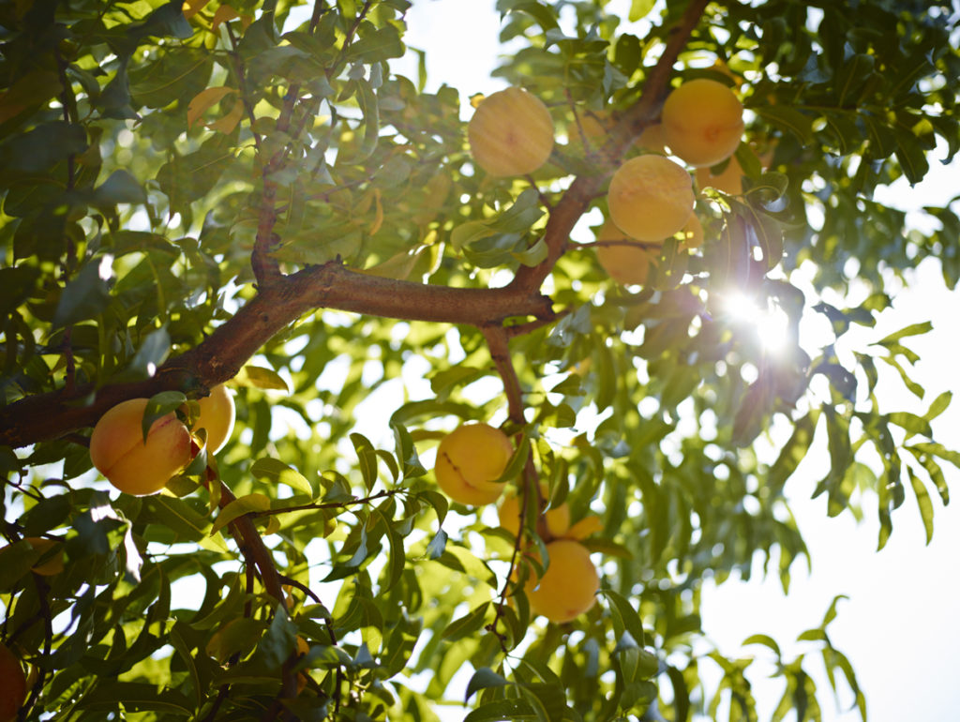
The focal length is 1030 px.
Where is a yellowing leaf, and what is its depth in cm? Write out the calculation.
Pixel: (241, 509)
Endpoints: (210, 531), (268, 496)
Size in pixels = sqrt((268 - 210)^2 + (531 - 496)^2) = 68 px
Real size: about 5.0 cm
Depth = focal length * real size / size in pixels = 1030 * 5.0 / 68 = 75.7 cm
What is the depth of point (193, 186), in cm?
82.5
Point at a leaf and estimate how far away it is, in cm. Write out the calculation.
Pixel: (171, 77)
Endpoints: (130, 93), (212, 59)
Size in pixels = sqrt((212 - 130)^2 + (93 - 59)^2) = 89 px
Real size: about 7.2 cm
Depth = focal length * real size / size in pixels = 1030 * 7.2 / 89 = 83.3 cm
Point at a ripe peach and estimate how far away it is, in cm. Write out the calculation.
Pixel: (136, 452)
Endpoints: (90, 437), (189, 459)
Size in pixels = sqrt((189 - 90)^2 + (459 - 437)^2) = 101 px
Real size: about 7.2 cm
Depth = focal length * real size / size in pixels = 1030 * 7.2 / 101 = 73.4 cm
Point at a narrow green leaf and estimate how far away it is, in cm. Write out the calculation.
Pixel: (922, 503)
Endpoints: (908, 466), (932, 537)
Size in pixels = sqrt((932 - 908)^2 + (537 - 466)^2) = 75 px
Real size: about 7.2 cm
Depth = focal length * real size / size in pixels = 1030 * 7.2 / 75 = 98.9 cm
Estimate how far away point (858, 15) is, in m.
1.000
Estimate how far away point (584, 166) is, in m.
0.957
